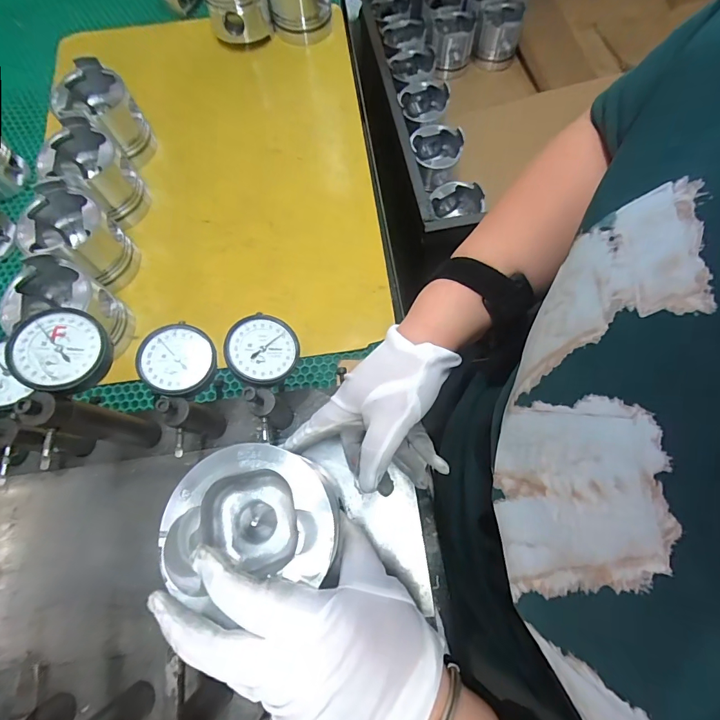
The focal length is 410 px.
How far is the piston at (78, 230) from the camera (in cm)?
52.4
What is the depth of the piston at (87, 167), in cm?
56.2
